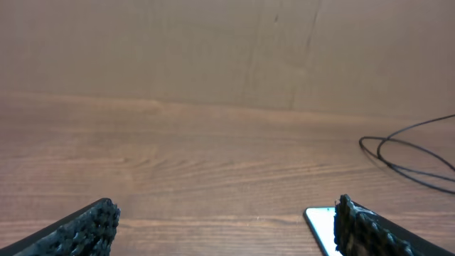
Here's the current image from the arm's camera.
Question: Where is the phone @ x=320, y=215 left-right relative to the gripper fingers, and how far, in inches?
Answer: 5.1 in right.

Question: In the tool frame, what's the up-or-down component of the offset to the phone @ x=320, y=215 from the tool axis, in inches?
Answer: The phone @ x=320, y=215 is 7.1 in down.

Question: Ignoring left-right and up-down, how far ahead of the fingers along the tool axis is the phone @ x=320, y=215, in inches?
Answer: Roughly 6.5 in.

